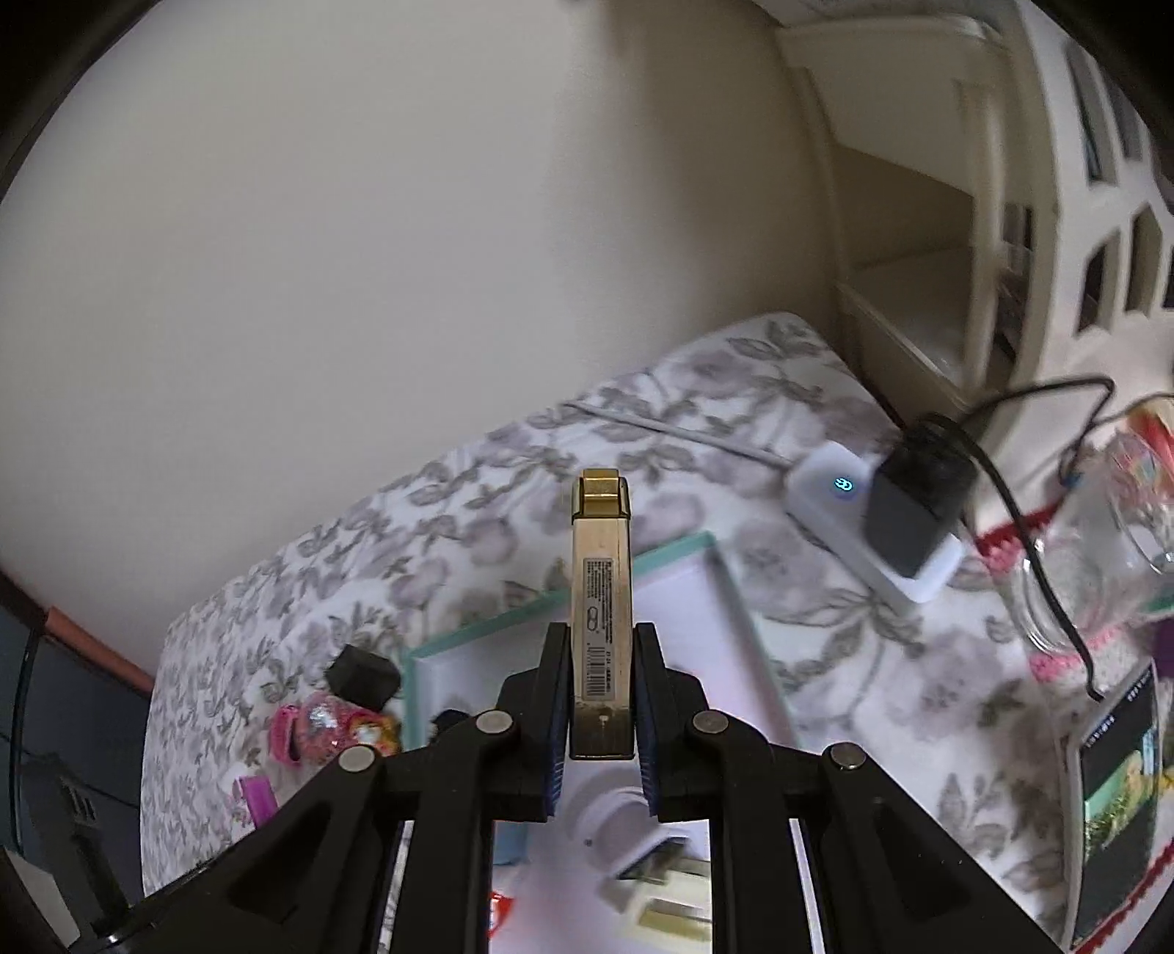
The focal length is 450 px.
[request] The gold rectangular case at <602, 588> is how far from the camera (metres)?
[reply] Estimated at 0.113 metres.
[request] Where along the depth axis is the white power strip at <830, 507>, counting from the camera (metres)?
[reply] It's 0.234 metres away.
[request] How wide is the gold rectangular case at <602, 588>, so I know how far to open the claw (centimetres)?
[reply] About 1.5 centimetres, judging by the image.
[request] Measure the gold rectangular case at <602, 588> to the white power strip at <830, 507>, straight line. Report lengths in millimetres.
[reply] 181 millimetres
